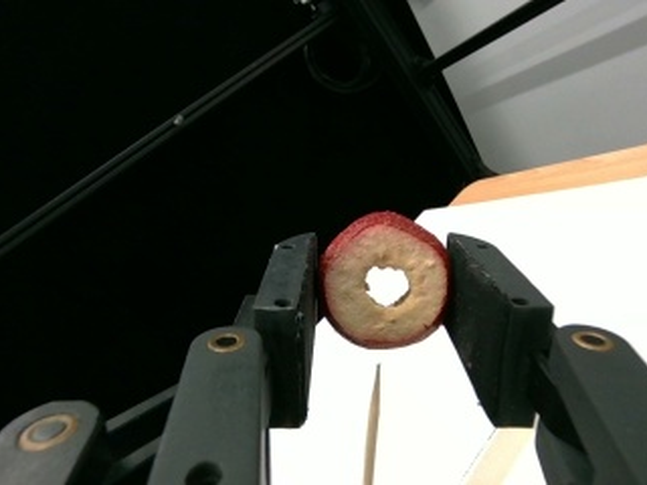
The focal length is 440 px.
**the point at <37, 380> or the point at <352, 49> nearer to camera**
The point at <37, 380> is nearer.

**Along the viewing direction, how far away is the point at <393, 445>, in centimeters?**
About 30.5cm from the camera.

**Which is nearer to the camera, would you say: the point at <110, 399> or the point at <332, 27>?**
The point at <110, 399> is closer.

**Tell me how far into the scene the point at <112, 146> sits, measured from the camera. (Unit: centimeters)**
That's 114.5cm.

**Estimate, in the real 3D scene, the distance from the point at <112, 146> to the point at <393, 445>. (Unit: centimeters)**
Roughly 109.6cm in a straight line.

**Give me the depth of the point at <87, 386>. (Unit: centimeters)**
Its depth is about 111.7cm.

